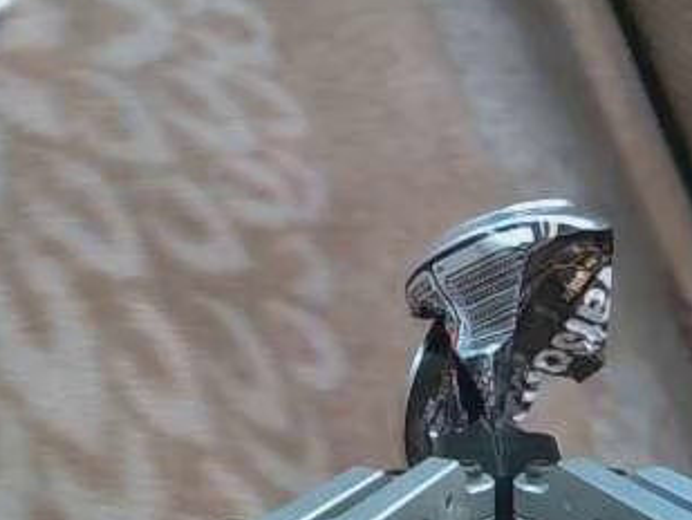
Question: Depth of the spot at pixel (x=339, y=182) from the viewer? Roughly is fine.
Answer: 0.47 m.

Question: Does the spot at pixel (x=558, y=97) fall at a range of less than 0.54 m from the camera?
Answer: Nope.

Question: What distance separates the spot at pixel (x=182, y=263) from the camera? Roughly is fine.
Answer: 0.34 m.

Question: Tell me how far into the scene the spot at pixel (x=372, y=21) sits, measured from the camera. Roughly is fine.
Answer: 0.59 m.

